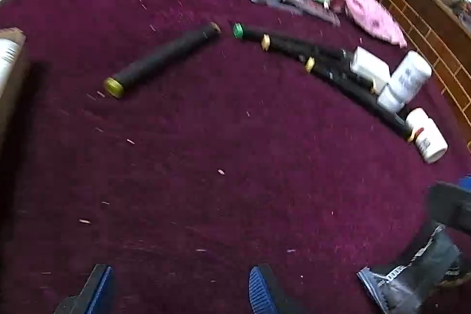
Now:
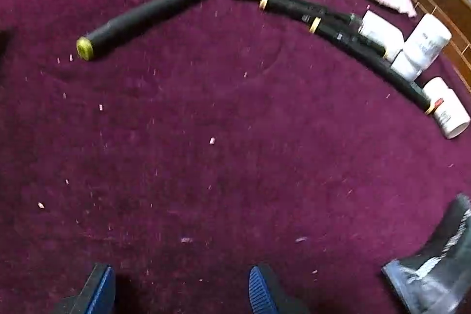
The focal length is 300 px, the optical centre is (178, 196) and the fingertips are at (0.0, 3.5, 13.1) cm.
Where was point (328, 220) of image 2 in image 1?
[315, 234]
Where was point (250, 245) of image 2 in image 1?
[251, 254]
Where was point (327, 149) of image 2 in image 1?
[316, 176]
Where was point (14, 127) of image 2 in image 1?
[55, 154]
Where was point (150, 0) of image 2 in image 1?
[167, 41]
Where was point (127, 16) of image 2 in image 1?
[149, 57]
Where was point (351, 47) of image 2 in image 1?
[340, 85]
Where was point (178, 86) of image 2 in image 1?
[193, 123]
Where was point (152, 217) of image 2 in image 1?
[173, 232]
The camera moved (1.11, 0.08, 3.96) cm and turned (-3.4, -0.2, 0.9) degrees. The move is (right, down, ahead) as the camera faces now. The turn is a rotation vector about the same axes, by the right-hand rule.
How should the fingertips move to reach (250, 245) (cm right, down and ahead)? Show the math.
Match in image 1: (251, 254)
Lens distortion: too large to triangulate
Estimated depth ≈ 14.3 cm
Right of the camera = (x - centre x) × depth / focal length = (250 - 178) × 14.3 / 300 = 3.4 cm
Down from the camera = (y - centre y) × depth / focal length = (245 - 196) × 14.3 / 300 = 2.3 cm
From the fingertips = (right, down, depth) - fingertips = (3.4, 2.3, 14.3) - (0.0, 3.5, 13.1) = (3.4, -1.2, 1.2) cm
If I closed now, would that point be between the fingertips? maybe
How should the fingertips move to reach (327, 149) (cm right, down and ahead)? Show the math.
Match in image 1: (316, 176)
Lens distortion: too large to triangulate
Estimated depth ≈ 17.3 cm
Right of the camera ≈ 9.5 cm
Down from the camera ≈ -3.0 cm
From the fingertips = (right, down, depth) - fingertips = (9.5, -3.0, 17.3) - (0.0, 3.5, 13.1) = (9.5, -6.5, 4.2) cm
If I closed now, would that point be between the fingertips? no
